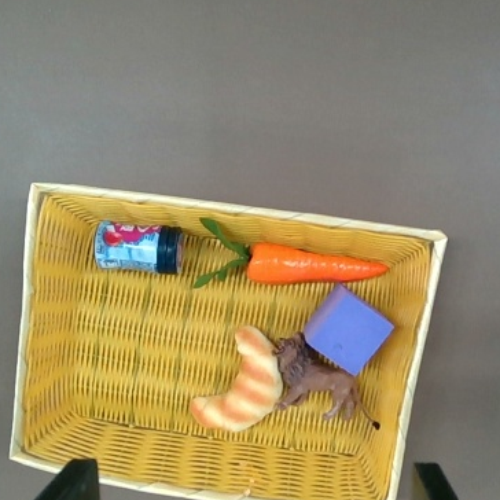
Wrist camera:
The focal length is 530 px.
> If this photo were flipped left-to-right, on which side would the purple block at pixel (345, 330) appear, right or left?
left
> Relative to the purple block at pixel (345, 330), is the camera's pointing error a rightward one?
no
